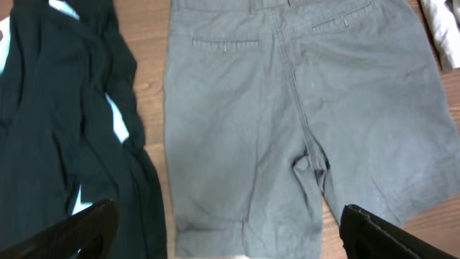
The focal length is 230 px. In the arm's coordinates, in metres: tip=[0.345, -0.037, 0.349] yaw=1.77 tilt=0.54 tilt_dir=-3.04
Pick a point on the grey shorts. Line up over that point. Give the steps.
Grey shorts: pixel (309, 119)
Going straight down, the gripper lands at: (219, 162)
Offset right in the image ≈ 0.176 m
Offset up in the image ≈ 0.085 m
Image right, in the arm's axes = (cos(yaw), sin(yaw)) = (cos(1.77), sin(1.77)) = (-0.198, 0.980)
Image up, in the arm's axes = (-sin(yaw), cos(yaw)) = (-0.980, -0.198)
Move = offset right * image right + offset up * image up = 0.176 * (-0.198, 0.980) + 0.085 * (-0.980, -0.198) = (-0.118, 0.156) m
New position = tip + move = (0.345, -0.037) + (-0.118, 0.156) = (0.227, 0.119) m
Length of the move = sqrt((-0.118)^2 + 0.156^2) = 0.196 m
Lined up to begin with (within 0.02 m)? 0.196 >= 0.02, so no
